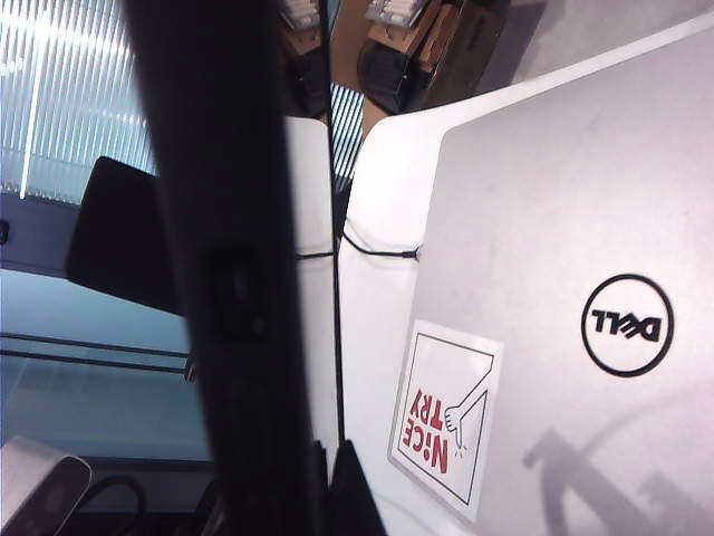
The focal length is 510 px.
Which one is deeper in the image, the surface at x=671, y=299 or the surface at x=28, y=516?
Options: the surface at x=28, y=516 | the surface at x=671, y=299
the surface at x=671, y=299

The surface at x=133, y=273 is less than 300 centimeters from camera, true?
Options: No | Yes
Yes

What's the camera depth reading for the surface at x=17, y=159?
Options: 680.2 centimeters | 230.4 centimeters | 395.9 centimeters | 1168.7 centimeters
230.4 centimeters

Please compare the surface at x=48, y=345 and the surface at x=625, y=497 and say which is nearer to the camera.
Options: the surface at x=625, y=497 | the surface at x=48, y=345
the surface at x=625, y=497

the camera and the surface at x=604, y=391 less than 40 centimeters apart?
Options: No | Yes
Yes

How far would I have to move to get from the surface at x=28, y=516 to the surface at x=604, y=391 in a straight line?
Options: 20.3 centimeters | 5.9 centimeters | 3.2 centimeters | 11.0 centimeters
20.3 centimeters

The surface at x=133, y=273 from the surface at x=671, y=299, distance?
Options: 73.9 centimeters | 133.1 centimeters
133.1 centimeters

